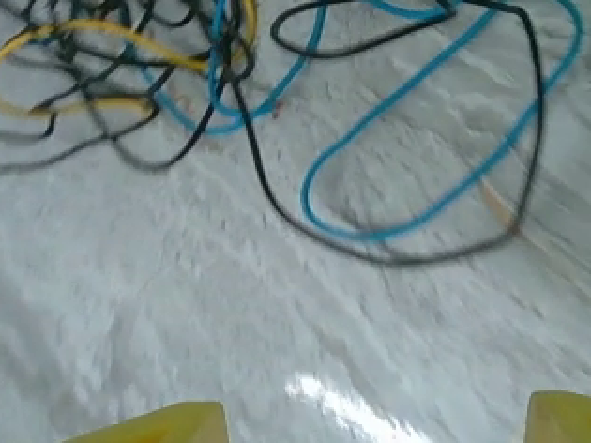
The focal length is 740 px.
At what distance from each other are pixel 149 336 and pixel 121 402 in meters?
0.023

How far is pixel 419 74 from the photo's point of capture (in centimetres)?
18.0

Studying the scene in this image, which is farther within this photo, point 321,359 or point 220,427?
point 321,359

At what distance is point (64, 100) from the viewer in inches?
9.59

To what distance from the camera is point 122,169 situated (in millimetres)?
231

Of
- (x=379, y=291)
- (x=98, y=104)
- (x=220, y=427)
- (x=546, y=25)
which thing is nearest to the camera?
(x=220, y=427)

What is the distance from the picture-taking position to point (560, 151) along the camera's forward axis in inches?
6.39

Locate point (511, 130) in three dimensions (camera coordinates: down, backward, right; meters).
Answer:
(-0.021, -0.168, 0.051)

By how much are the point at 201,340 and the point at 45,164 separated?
3.25 inches

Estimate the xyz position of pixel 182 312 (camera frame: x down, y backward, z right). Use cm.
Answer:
(2.6, -21.9, -3.2)

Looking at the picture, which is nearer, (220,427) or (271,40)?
(220,427)

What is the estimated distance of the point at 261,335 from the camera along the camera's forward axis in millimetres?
205

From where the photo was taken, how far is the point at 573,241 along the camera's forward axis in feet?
0.529

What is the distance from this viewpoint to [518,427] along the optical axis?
0.553ft

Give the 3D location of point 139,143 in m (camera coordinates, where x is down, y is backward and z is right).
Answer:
(-0.024, -0.227, -0.047)

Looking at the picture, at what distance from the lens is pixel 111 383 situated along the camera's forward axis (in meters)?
0.233

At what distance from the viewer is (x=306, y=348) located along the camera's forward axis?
0.648 ft

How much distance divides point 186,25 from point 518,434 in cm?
14.4

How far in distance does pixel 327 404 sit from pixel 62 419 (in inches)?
3.76

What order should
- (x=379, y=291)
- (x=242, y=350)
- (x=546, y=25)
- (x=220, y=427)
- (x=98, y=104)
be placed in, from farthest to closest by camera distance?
1. (x=98, y=104)
2. (x=242, y=350)
3. (x=379, y=291)
4. (x=546, y=25)
5. (x=220, y=427)
